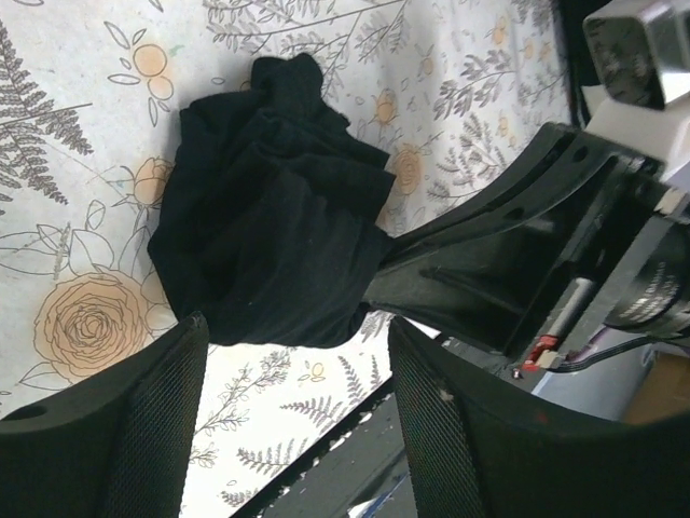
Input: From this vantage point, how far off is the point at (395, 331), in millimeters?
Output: 141 mm
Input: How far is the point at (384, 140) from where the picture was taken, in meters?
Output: 0.260 m
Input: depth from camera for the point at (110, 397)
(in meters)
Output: 0.079 m
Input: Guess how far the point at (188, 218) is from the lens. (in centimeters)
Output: 17.4 cm
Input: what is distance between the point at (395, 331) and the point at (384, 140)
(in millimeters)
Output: 148 mm
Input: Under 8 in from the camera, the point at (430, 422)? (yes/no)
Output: Yes
